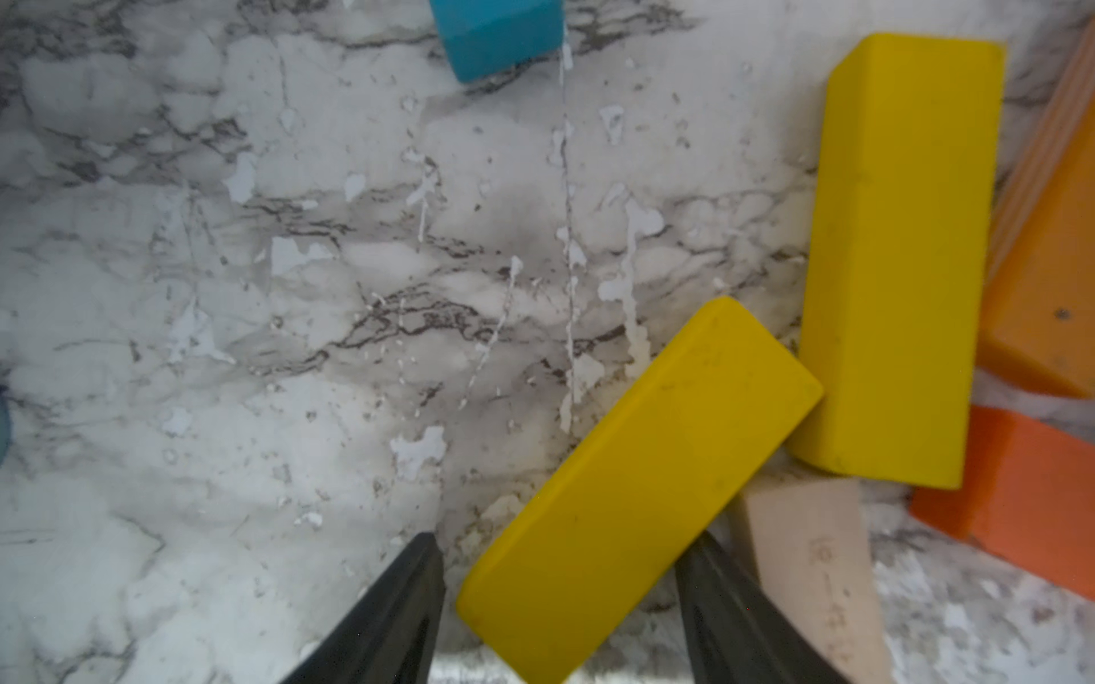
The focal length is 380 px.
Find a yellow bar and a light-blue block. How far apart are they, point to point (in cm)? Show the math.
Yellow bar: pixel (895, 274), depth ≈ 8.5 cm
Light-blue block: pixel (496, 34), depth ≈ 9.0 cm
Gap in the image plane ≈ 10.4 cm
Depth gap = 9.0 − 8.5 = 0.5 cm
Distance = √(gap in the image plane² + depth gap²) = √(10.4² + 0.5²) = 10.4 cm
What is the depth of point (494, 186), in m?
0.101
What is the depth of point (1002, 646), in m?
0.096
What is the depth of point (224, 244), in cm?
10.4
